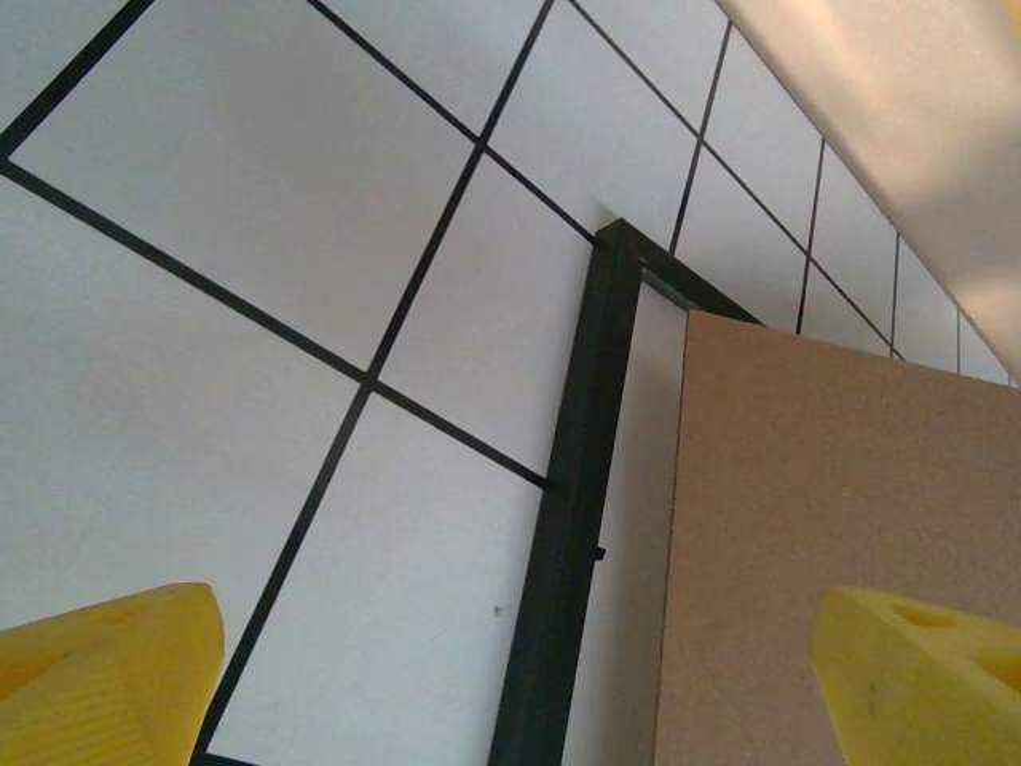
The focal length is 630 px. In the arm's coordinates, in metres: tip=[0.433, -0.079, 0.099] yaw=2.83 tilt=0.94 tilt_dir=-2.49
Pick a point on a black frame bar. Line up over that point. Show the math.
Black frame bar: at (530, 734)
Spot straight below the gripper: (304, 592)
Error right in the picture ≈ 0.065 m
Error up in the picture ≈ -0.041 m
Picture right, in the arm's axes = (cos(yaw), sin(yaw)) = (cos(2.83), sin(2.83)) = (-0.952, 0.307)
Picture up, in the arm's axes = (-sin(yaw), cos(yaw)) = (-0.307, -0.952)
Move = error right · picture right + error up · picture up = 0.065 · (-0.952, 0.307) + (-0.041) · (-0.307, -0.952) = (-0.049, 0.059) m
Target = tip + move = (0.433, -0.079) + (-0.049, 0.059) = (0.384, -0.020) m
Distance to move = √((-0.049)² + 0.059²) = 0.077 m
Lined up before moving (within 0.02 m)? 0.077 ≥ 0.02, so no
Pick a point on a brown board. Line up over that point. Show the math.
Brown board: at (838, 466)
Spot straight below the gripper: (304, 592)
Error right in the picture ≈ 0.182 m
Error up in the picture ≈ 0.041 m
Picture right, in the arm's axes = (cos(yaw), sin(yaw)) = (cos(2.83), sin(2.83)) = (-0.952, 0.307)
Picture up, in the arm's axes = (-sin(yaw), cos(yaw)) = (-0.307, -0.952)
Move = error right · picture right + error up · picture up = 0.182 · (-0.952, 0.307) + 0.041 · (-0.307, -0.952) = (-0.186, 0.017) m
Target = tip + move = (0.433, -0.079) + (-0.186, 0.017) = (0.247, -0.062) m
Distance to move = √((-0.186)² + 0.017²) = 0.187 m
Lined up before moving (within 0.02 m)? 0.187 ≥ 0.02, so no
